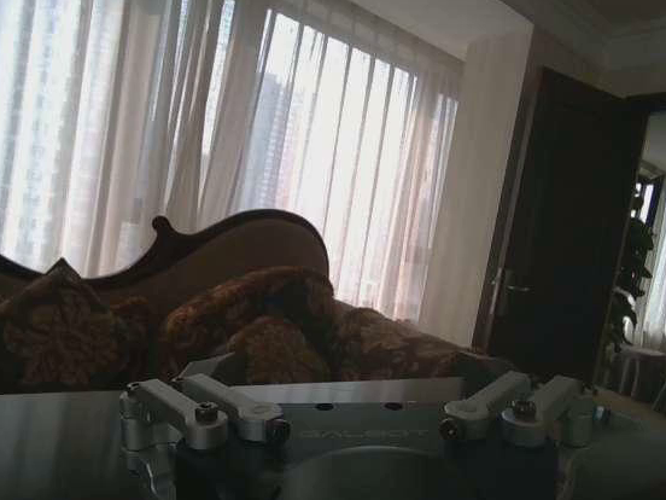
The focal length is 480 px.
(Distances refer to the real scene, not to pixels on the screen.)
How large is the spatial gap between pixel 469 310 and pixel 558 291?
0.47 metres

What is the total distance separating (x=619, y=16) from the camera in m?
2.60

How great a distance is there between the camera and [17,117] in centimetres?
194.0

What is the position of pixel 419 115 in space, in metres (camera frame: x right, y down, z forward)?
(0.587, -0.918, 3.255)

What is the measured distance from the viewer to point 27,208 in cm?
200.6

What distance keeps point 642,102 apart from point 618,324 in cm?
150.7

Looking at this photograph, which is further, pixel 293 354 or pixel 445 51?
pixel 445 51

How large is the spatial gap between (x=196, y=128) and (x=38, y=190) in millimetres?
765

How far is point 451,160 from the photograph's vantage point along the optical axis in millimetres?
2719

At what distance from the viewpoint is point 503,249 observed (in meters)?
2.35

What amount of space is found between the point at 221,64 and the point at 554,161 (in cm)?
175.1

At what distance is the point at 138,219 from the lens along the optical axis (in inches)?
89.65

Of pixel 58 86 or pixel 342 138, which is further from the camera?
pixel 342 138

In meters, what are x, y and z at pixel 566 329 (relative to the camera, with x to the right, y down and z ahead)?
(1.255, 0.425, 2.569)

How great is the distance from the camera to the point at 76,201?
2.11 meters

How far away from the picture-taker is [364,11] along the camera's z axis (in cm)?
287.8

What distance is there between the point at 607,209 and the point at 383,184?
130.1 cm

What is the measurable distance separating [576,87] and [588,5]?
1.703 ft

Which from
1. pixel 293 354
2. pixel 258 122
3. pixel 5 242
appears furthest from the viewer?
pixel 258 122

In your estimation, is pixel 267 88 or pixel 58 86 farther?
pixel 267 88

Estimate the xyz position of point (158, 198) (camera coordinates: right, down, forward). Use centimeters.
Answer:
(-85.7, -25.2, 231.9)

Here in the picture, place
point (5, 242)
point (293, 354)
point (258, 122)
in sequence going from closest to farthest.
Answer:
1. point (293, 354)
2. point (5, 242)
3. point (258, 122)

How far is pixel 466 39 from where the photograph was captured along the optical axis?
2.71m
